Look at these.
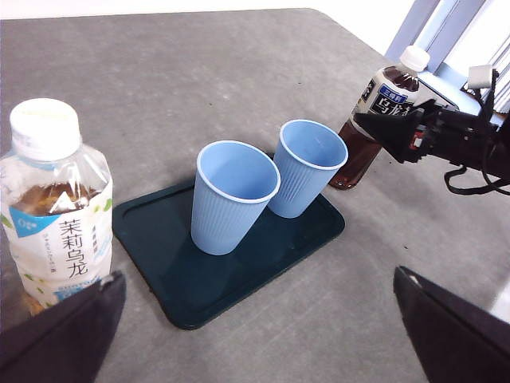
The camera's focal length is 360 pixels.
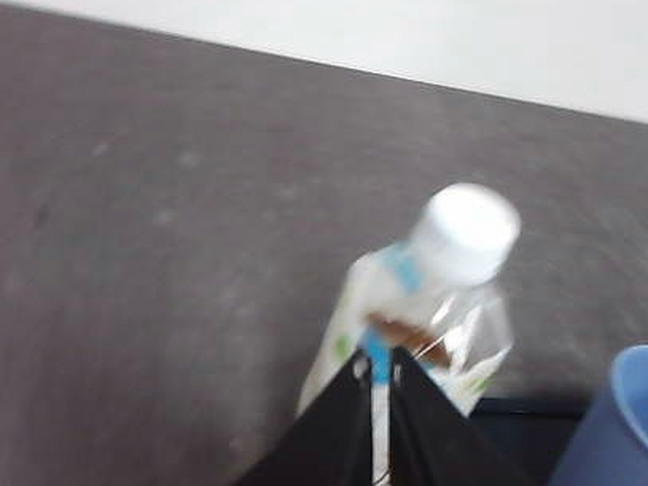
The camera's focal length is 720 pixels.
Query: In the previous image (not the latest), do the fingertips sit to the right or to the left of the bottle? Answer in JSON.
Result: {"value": "left"}
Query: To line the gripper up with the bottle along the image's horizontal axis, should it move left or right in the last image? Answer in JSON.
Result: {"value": "right"}
